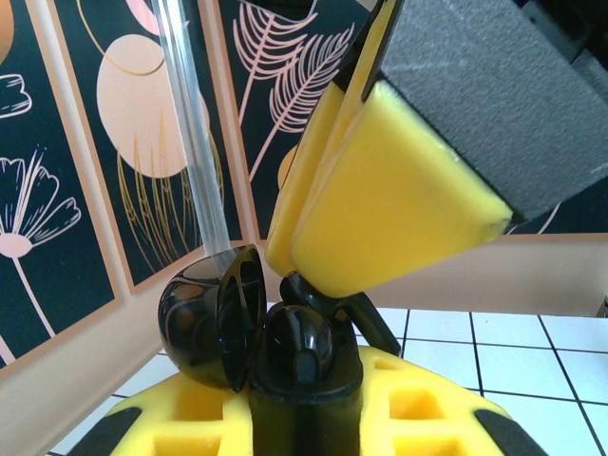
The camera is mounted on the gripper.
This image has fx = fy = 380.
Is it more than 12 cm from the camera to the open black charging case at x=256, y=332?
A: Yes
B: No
B
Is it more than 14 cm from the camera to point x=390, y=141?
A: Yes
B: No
B
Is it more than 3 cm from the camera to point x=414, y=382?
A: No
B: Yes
B
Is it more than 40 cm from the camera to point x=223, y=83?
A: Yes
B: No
A
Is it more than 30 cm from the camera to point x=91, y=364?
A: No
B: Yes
B
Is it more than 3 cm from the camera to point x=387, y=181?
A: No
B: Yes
B
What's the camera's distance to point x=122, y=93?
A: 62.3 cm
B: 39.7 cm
A
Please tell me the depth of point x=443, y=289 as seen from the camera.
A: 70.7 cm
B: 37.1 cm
A
